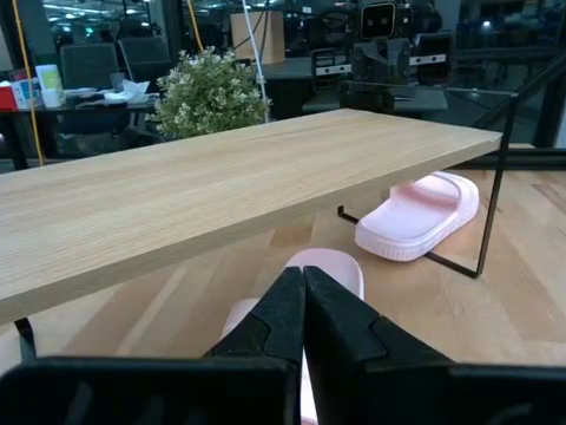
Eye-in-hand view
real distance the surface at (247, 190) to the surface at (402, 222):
0.281 metres.
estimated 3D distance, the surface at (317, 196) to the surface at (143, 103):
2.001 metres.
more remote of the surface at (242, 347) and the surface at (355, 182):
The surface at (355, 182).
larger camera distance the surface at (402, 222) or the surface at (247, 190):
The surface at (402, 222).
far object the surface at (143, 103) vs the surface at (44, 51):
The surface at (44, 51).
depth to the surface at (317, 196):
0.231 metres.
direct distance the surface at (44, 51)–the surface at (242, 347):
3.824 metres.
